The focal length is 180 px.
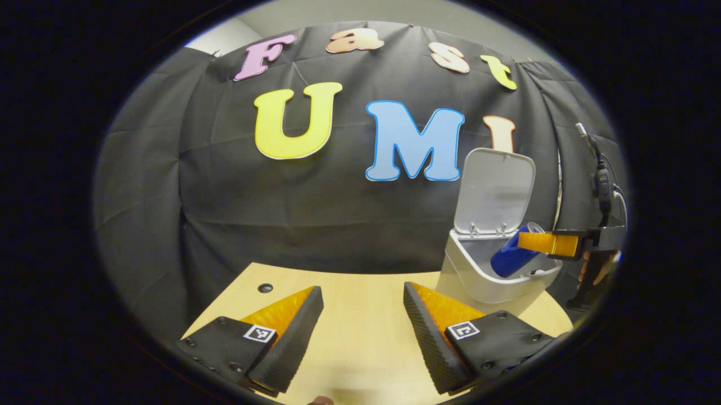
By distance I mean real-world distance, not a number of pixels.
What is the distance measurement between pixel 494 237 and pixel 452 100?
0.653 meters

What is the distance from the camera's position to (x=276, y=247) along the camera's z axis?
0.689 metres

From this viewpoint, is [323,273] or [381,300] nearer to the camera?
[381,300]

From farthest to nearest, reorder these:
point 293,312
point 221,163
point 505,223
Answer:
1. point 221,163
2. point 505,223
3. point 293,312

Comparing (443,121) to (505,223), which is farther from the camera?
(443,121)

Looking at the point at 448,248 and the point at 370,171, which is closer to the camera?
the point at 448,248

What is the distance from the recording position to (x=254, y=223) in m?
0.649

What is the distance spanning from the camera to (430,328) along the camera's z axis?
0.073 meters

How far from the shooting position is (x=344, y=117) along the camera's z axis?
0.576 meters

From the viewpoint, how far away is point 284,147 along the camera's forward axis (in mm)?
578

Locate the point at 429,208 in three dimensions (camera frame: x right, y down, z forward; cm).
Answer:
(27.4, 0.6, 67.0)

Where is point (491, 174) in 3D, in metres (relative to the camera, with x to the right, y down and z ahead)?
(0.288, -0.083, 0.311)

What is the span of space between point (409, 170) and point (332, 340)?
0.662 meters

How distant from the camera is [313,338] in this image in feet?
1.106

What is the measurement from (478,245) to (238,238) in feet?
2.906

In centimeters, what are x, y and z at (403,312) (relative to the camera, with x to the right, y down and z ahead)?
(12.8, 35.3, 43.9)

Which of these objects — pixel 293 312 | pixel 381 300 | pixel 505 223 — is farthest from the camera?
pixel 381 300

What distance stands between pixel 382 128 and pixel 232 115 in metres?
0.637

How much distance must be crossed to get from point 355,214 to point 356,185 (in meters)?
0.118

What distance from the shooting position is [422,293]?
12.0 cm

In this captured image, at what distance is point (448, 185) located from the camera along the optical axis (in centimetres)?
65.5

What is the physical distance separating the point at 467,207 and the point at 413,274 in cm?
40.7

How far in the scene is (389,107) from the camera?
0.570m
